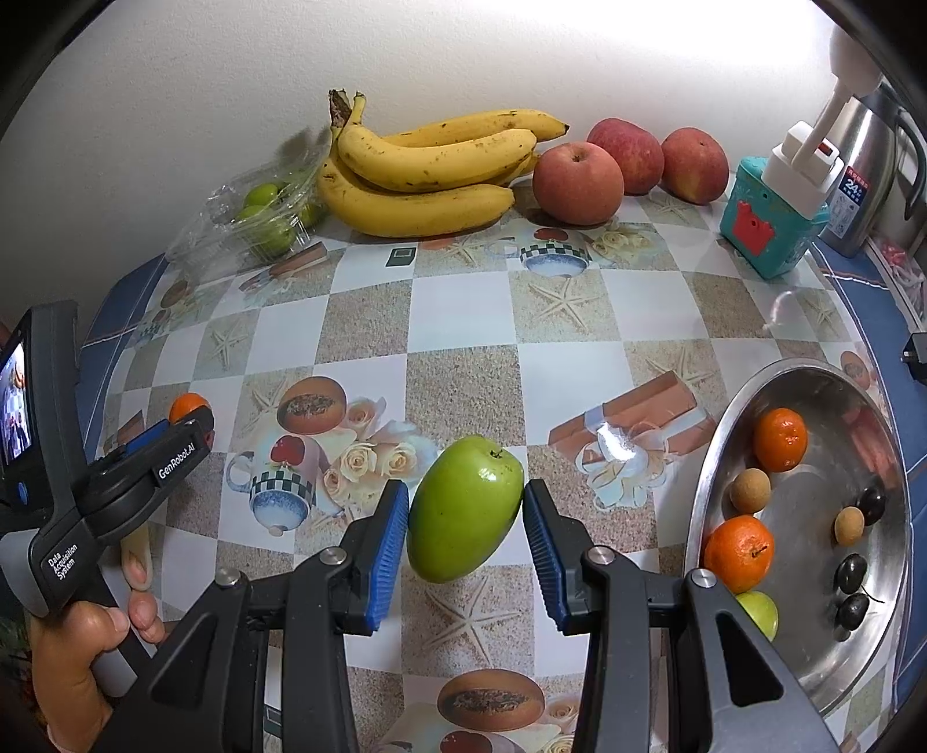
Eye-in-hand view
In this image, is the green oval fruit narrower than 0.015 m? no
What distance is the green oval fruit from the camera at? (in metres) 0.109
How far is the steel bowl from me, looking through this camera? (in metres) 0.133
